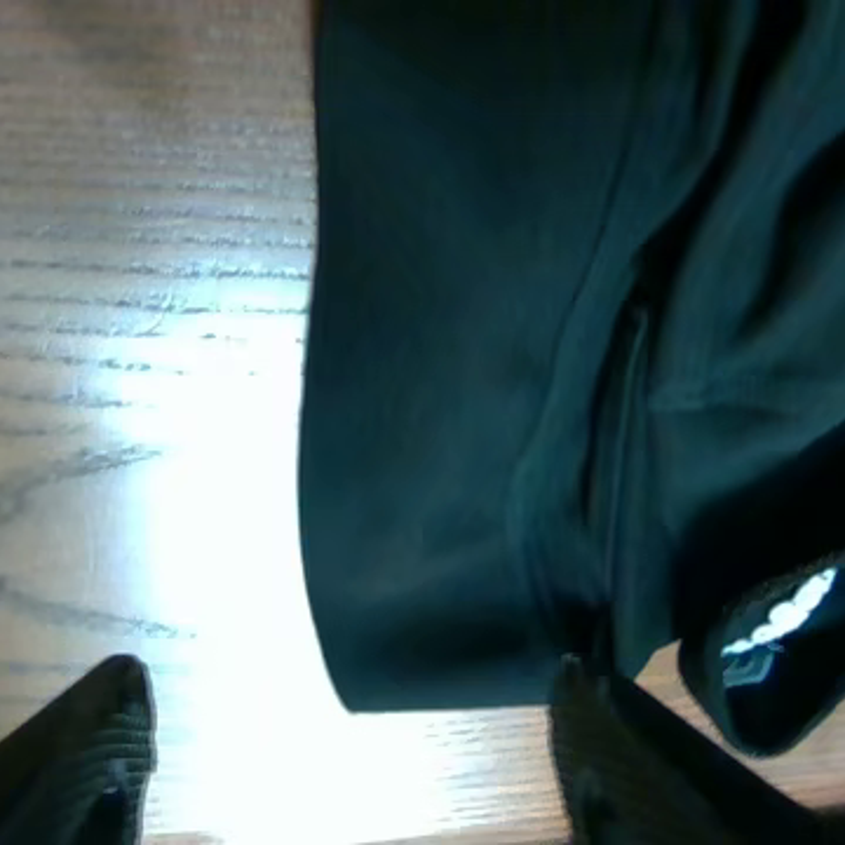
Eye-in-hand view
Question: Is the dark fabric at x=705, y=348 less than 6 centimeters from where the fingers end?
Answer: No

